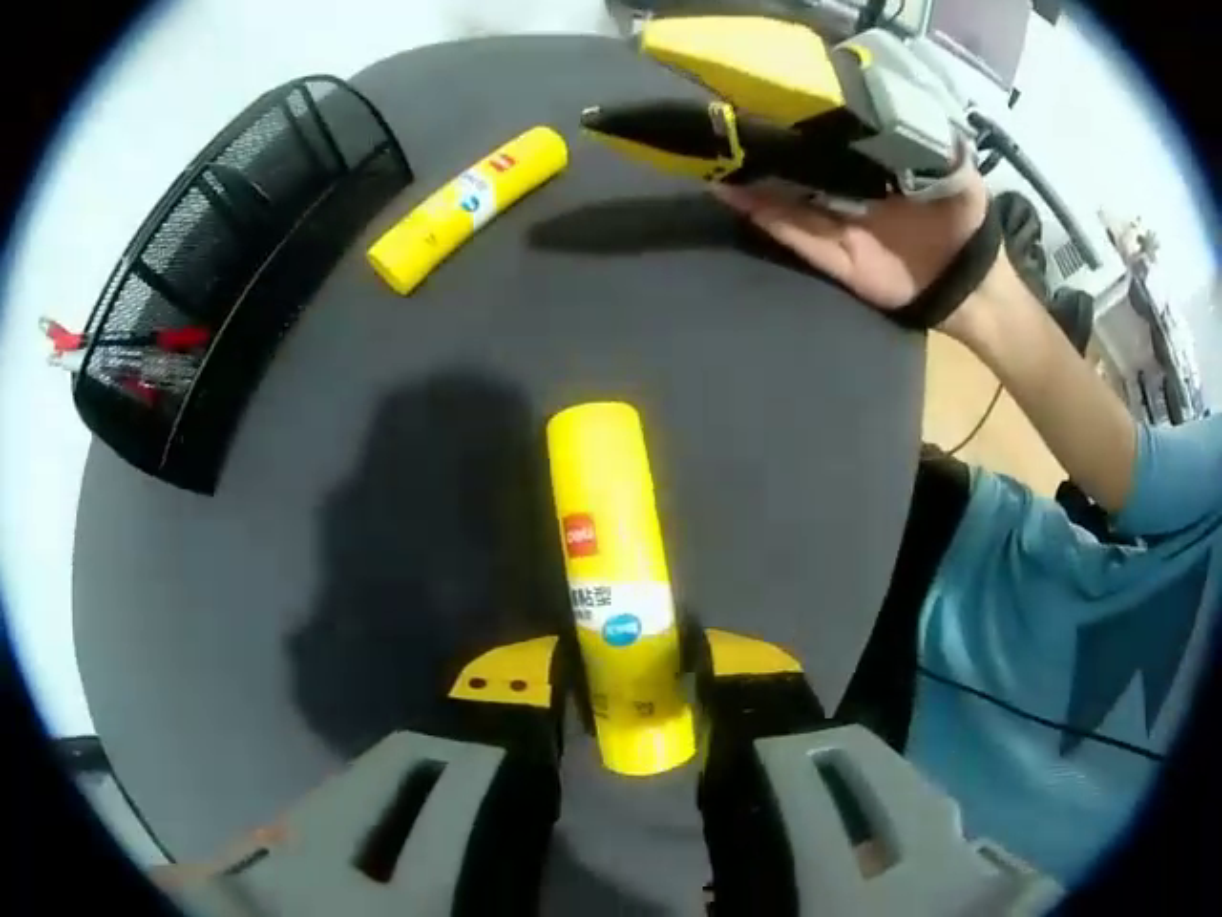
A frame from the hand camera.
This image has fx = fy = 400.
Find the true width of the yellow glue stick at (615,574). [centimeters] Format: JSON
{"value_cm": 3.0}
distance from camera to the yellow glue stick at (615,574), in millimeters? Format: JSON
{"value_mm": 108}
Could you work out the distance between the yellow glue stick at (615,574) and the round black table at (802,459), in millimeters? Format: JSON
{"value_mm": 86}
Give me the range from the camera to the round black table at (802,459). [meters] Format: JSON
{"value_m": 0.144}
